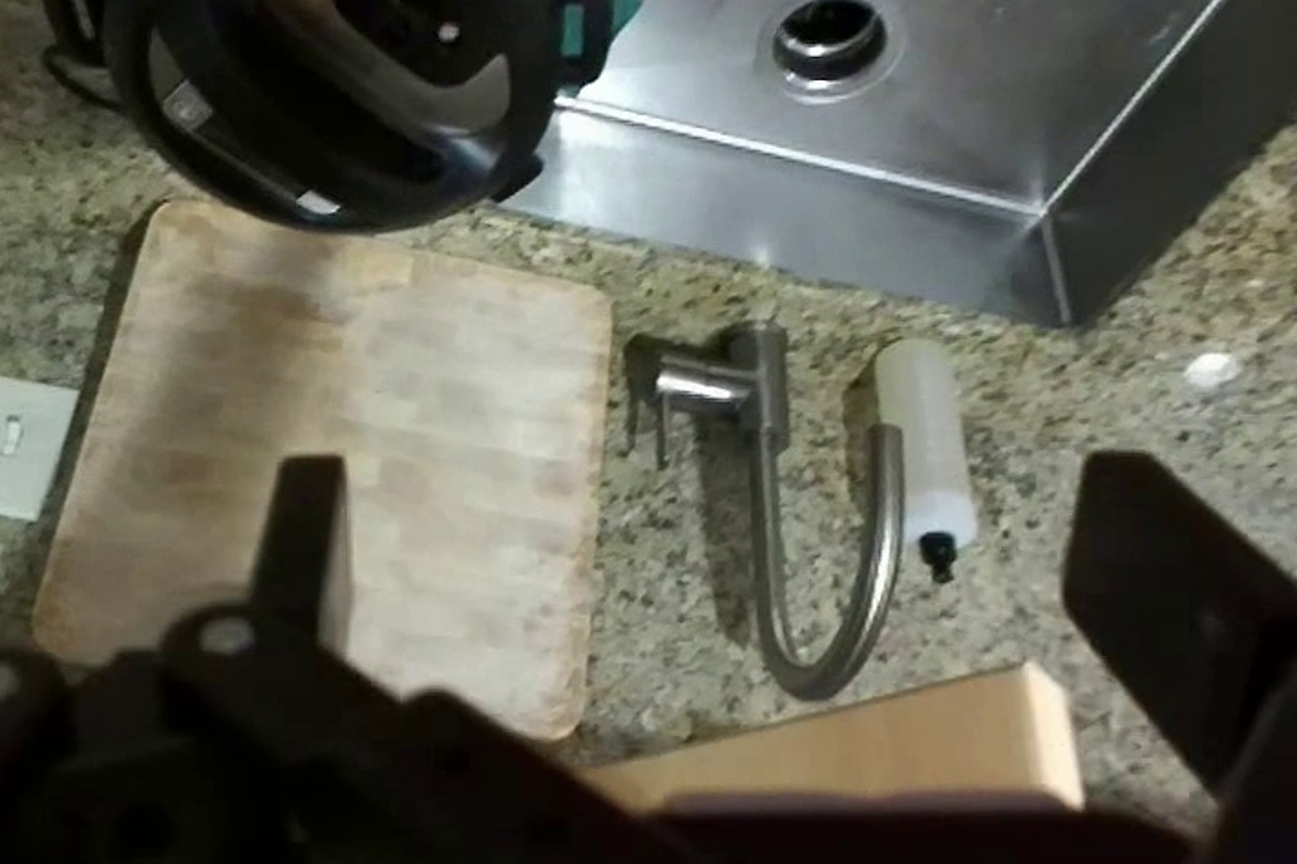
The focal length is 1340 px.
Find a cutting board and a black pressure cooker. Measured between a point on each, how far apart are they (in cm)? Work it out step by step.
Cutting board: pixel (380, 353), depth ~ 104.3 cm
Black pressure cooker: pixel (333, 11), depth ~ 60.1 cm
Difference across the image ~ 14.6 cm
Depth difference = 104.3 - 60.1 = 44.2 cm
Distance = sqrt(difference across the image**2 + depth difference**2) = sqrt(14.6**2 + 44.2**2) = 46.5 cm
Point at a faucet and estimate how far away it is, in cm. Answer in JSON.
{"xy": [722, 386], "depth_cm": 110.5}
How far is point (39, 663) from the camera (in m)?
0.110
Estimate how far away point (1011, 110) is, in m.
1.125
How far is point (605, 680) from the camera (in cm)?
99.9
